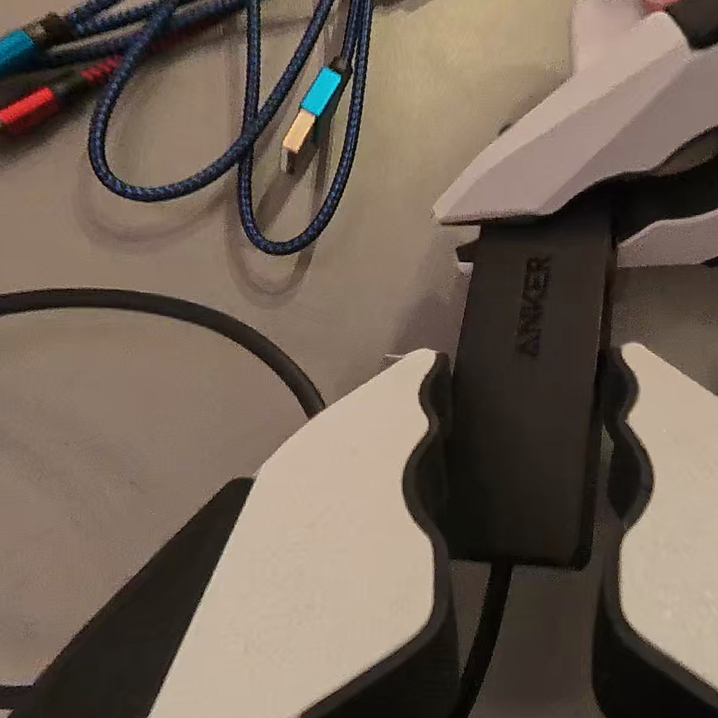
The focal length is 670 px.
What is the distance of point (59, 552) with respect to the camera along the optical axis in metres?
0.171

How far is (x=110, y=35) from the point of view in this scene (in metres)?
0.203

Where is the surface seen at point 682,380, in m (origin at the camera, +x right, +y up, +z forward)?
(0.055, -0.003, 0.102)

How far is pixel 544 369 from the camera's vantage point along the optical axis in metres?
0.134

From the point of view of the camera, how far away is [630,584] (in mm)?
69

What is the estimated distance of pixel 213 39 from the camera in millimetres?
210

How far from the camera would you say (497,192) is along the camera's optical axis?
0.148m

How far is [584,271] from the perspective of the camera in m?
0.138

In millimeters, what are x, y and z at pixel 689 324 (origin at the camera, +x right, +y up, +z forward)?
(123, 13, 224)

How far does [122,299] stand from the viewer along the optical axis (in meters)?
0.184

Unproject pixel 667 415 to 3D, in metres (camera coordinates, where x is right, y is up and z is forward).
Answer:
(0.048, -0.009, 0.094)

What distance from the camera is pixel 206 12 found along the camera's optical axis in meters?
0.202
